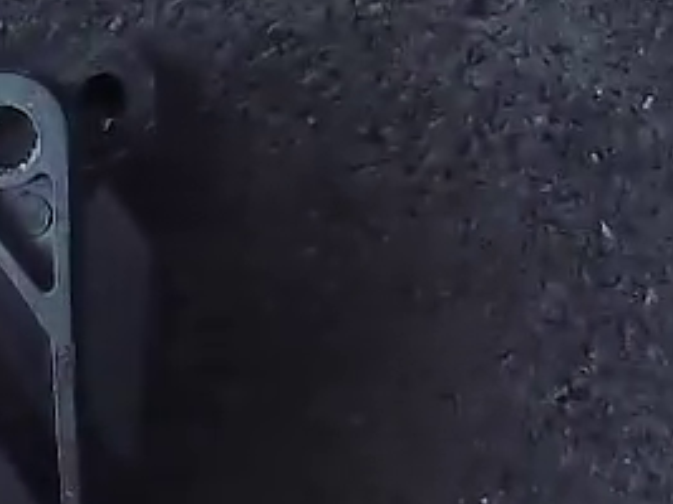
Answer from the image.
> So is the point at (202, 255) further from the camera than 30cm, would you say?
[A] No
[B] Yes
A
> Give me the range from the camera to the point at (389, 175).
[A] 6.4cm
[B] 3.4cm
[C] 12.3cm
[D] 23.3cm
C
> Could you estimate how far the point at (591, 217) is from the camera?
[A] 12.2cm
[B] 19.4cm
A
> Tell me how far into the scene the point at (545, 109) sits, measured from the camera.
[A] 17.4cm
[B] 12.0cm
B
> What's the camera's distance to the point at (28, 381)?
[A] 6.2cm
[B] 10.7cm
B
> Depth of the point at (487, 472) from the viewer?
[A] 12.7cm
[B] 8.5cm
A
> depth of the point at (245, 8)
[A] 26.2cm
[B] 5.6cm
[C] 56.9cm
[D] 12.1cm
D
